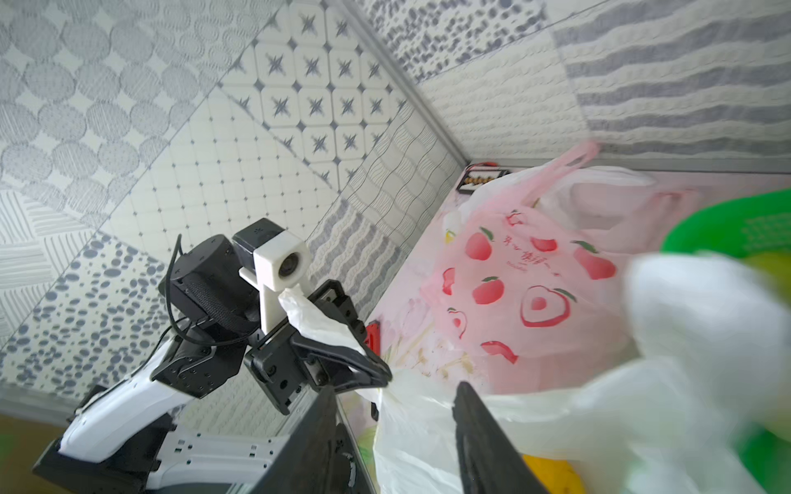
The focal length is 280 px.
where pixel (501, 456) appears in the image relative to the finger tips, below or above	Below.
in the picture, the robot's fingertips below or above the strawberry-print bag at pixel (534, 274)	Below.
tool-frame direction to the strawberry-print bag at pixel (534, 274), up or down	Down.
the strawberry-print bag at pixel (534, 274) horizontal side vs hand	Right.
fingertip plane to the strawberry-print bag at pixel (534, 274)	28.8 centimetres.
